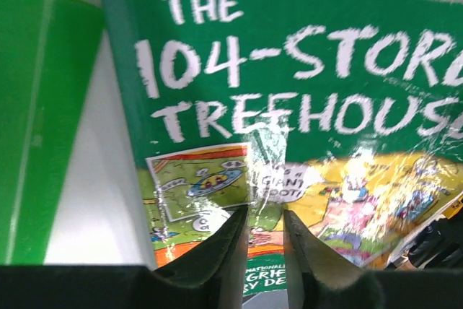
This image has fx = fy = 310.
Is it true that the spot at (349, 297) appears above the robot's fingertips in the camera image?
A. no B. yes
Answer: A
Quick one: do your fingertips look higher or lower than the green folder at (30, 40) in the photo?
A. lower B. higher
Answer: A
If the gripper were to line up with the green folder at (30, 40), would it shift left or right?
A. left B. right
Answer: A
